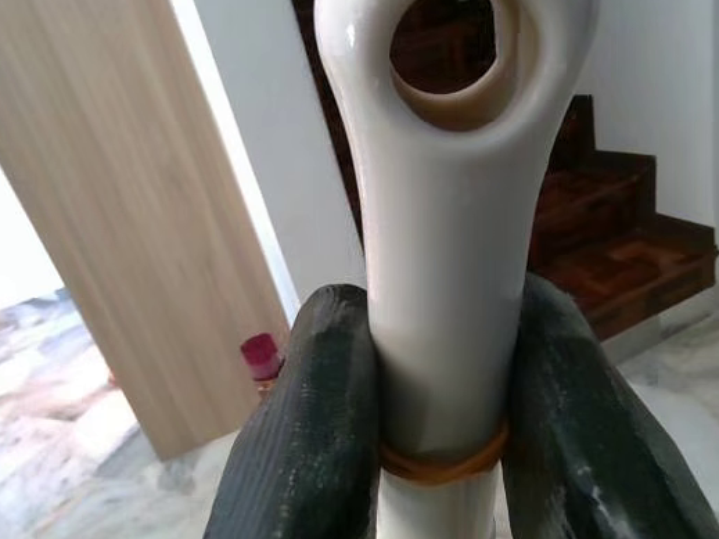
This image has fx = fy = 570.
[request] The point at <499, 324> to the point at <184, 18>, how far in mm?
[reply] 1071 mm.
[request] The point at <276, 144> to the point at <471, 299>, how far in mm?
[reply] 890 mm.
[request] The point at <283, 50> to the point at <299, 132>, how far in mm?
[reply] 125 mm.
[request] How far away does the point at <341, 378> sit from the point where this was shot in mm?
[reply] 66 mm.
